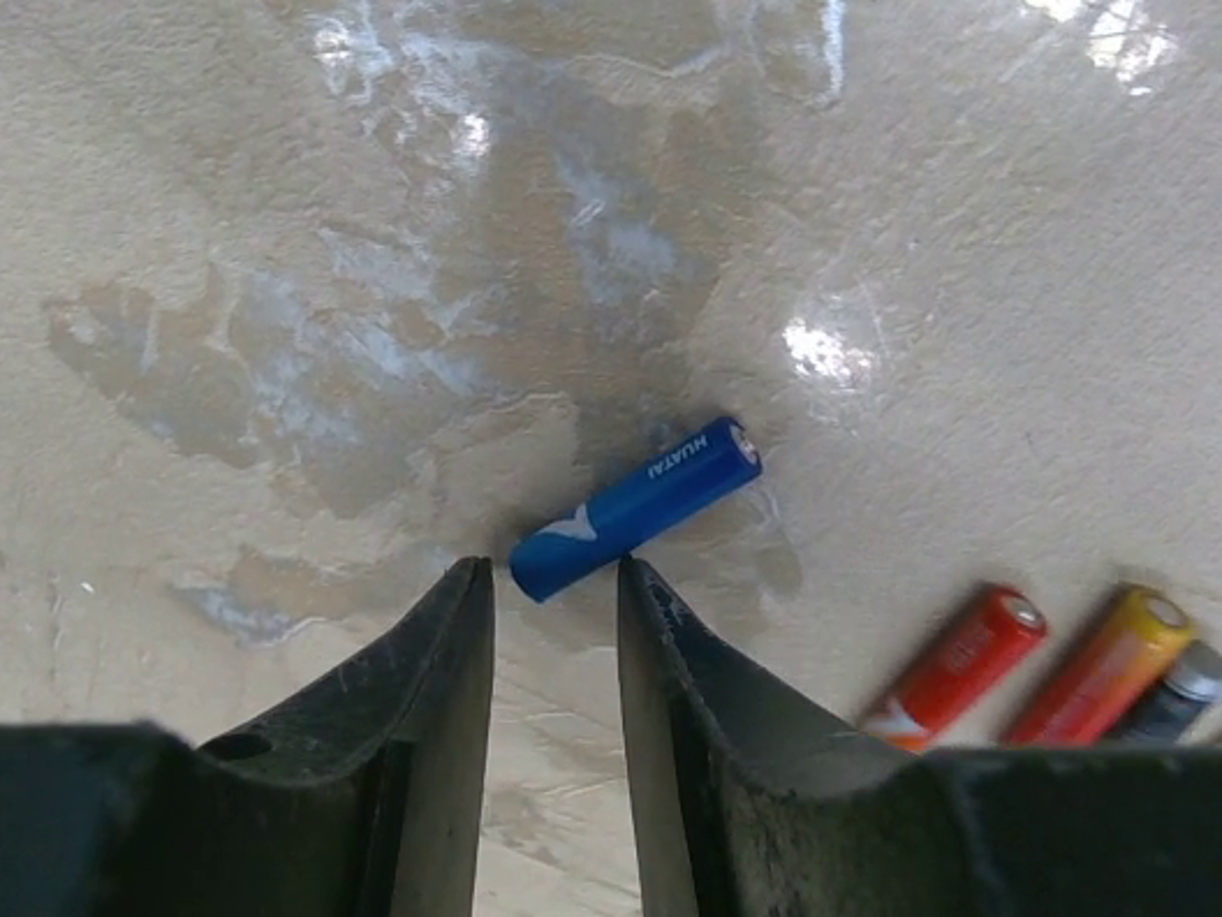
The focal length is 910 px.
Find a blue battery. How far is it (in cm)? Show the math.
Position in the image: (637, 505)
Endpoints: (515, 578), (749, 441)
Size in the image = sqrt((749 - 515)^2 + (578 - 441)^2) = 271 px
True size: about 4.4 cm
Depth = focal length * true size / size in the image = 910 * 4.4 / 271 = 14.8 cm
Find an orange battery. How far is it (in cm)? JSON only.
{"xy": [1100, 665], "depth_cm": 14.9}
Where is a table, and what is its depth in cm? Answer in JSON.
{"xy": [153, 177], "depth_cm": 12.4}
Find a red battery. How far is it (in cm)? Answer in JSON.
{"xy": [954, 658], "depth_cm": 15.3}
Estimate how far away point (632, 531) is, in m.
0.141
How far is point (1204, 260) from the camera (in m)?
0.115
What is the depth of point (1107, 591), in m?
0.146
